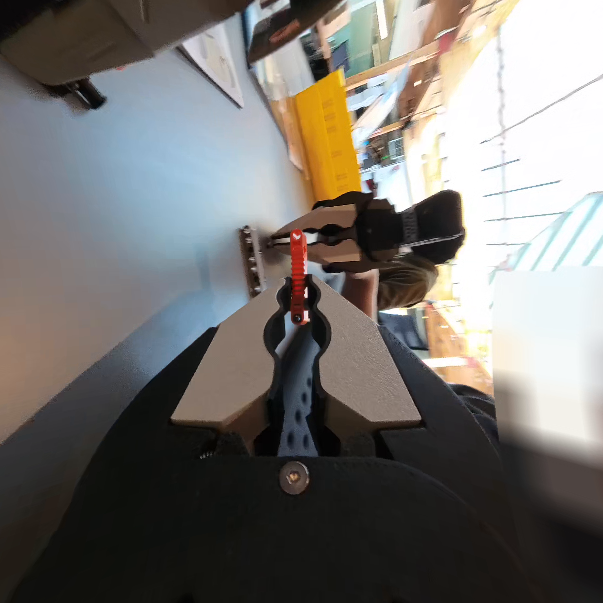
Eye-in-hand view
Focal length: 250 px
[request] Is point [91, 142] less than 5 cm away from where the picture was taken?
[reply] No.
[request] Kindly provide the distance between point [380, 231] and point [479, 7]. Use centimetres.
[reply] It comes to 693.9 cm.
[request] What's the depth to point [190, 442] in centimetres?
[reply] About 6.0 cm from the camera.
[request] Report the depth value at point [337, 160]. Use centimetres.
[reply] Estimated at 53.9 cm.
